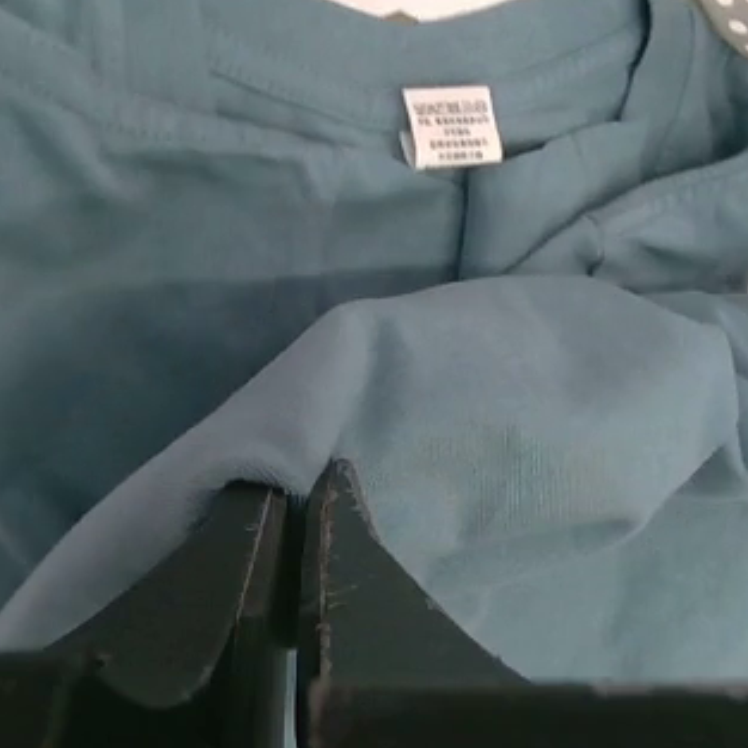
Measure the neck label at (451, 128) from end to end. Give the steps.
True size ~ 2.1 cm
Edge pixels: (448, 86), (454, 167)
Size in the image = sqrt((454 - 448)**2 + (167 - 86)**2) = 81 px
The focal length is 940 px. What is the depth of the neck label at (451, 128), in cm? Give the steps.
Distance = focal length * true size / size in the image = 940 * 2.1 / 81 = 24.4 cm
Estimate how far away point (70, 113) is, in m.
0.185
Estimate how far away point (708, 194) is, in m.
0.280
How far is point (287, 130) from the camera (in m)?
0.218
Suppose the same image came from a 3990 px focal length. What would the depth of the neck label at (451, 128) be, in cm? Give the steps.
Distance = focal length * true size / size in the image = 3990 * 2.1 / 81 = 103.4 cm
